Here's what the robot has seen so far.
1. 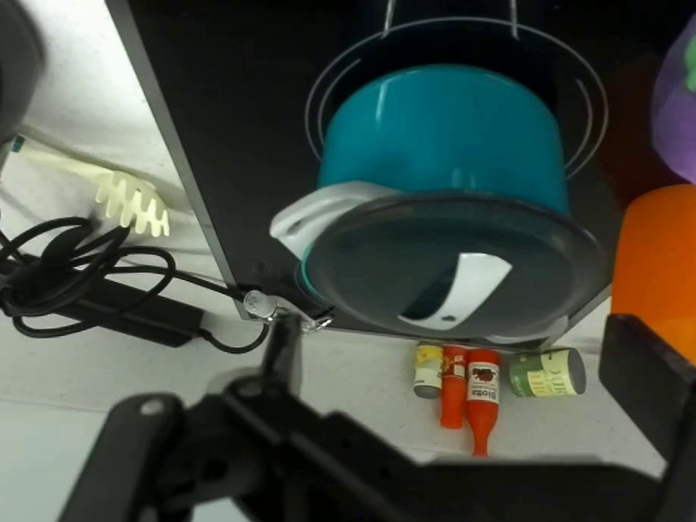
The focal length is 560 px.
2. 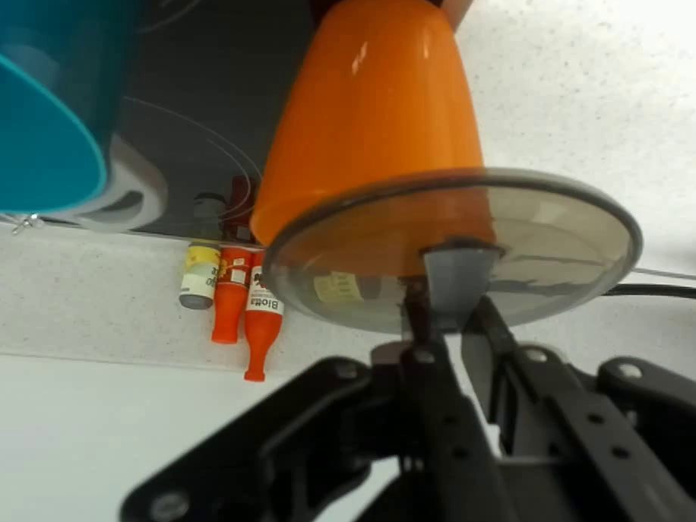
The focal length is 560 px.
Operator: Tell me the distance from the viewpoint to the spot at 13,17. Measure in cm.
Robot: 10 cm
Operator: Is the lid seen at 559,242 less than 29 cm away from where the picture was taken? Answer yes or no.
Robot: yes
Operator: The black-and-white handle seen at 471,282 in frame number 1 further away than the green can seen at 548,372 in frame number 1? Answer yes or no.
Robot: no
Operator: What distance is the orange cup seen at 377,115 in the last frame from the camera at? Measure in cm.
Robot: 15 cm
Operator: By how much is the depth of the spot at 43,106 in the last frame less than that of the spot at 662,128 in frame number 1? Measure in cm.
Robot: 3 cm
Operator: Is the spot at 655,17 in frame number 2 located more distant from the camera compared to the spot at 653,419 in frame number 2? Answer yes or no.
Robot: yes
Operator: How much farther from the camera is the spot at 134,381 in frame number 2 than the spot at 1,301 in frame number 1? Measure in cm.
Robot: 10 cm
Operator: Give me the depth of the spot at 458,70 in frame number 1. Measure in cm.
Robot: 22 cm
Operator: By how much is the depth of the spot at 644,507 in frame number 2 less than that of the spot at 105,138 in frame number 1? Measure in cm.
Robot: 24 cm
